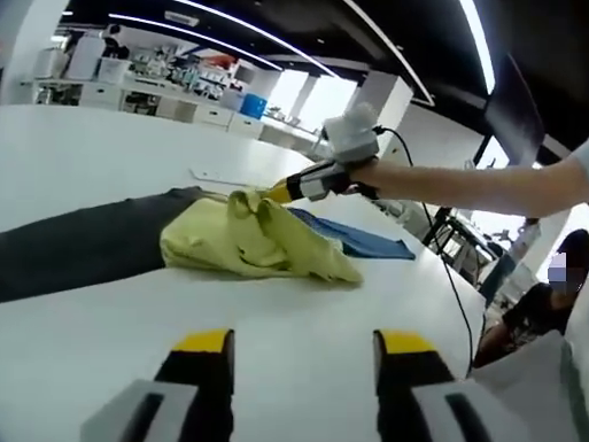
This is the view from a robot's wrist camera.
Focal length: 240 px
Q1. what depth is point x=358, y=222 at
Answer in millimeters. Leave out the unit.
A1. 671

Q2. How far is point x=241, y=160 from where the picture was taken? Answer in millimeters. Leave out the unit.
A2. 727

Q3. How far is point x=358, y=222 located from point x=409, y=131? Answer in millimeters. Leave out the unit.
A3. 5051

